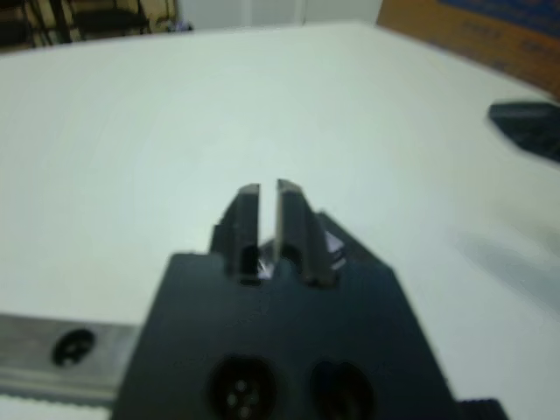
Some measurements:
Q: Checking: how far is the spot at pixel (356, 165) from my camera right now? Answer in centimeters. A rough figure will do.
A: 27 centimeters.
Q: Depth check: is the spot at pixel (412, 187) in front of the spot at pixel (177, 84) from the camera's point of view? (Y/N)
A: Y.
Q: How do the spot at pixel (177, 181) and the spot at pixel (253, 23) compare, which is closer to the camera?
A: The spot at pixel (177, 181).
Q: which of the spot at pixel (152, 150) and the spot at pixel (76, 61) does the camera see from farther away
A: The spot at pixel (76, 61).
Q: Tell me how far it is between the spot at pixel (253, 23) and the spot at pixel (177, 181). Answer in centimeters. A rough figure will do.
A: 288 centimeters.
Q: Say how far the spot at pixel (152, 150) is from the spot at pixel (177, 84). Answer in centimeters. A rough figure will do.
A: 18 centimeters.
